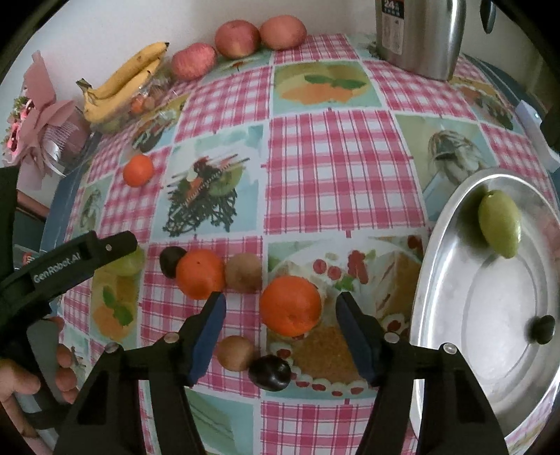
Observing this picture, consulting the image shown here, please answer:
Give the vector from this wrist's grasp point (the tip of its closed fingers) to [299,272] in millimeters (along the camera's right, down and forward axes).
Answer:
(12, -16, 12)

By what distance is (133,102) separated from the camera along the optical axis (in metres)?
0.244

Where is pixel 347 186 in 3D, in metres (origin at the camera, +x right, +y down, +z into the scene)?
(0.050, -0.040, 0.149)

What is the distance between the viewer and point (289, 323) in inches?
4.29

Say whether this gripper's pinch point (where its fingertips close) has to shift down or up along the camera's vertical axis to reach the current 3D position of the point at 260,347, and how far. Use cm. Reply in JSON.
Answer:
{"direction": "down", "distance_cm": 3.6}

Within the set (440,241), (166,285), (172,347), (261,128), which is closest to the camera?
(172,347)

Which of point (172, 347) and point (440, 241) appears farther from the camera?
point (440, 241)

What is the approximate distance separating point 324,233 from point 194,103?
0.805 feet

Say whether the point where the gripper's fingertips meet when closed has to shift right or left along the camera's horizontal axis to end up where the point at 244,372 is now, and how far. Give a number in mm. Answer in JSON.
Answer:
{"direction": "left", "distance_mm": 26}

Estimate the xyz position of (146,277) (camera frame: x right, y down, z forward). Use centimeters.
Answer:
(-12.5, 3.4, 17.2)

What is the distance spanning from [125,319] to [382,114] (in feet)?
1.056

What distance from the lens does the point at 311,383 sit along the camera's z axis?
11.8 centimetres

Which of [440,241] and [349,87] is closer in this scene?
[440,241]

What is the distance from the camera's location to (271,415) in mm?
116

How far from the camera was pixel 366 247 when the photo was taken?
5.31 inches

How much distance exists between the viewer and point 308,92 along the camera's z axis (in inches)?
7.30

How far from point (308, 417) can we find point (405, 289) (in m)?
0.109

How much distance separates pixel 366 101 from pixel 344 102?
0.023 m

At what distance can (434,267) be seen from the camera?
0.307 feet

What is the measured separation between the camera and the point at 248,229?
15.9 centimetres

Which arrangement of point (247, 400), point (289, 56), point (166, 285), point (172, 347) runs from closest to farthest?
point (172, 347)
point (247, 400)
point (166, 285)
point (289, 56)

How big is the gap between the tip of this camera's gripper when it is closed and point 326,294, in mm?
30

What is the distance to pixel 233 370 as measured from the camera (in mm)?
115

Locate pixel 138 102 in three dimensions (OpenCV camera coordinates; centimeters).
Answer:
(-23.8, -23.4, 24.9)

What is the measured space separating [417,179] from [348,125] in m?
0.076

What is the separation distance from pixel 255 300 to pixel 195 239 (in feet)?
0.238

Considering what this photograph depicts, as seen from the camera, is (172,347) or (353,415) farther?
(353,415)
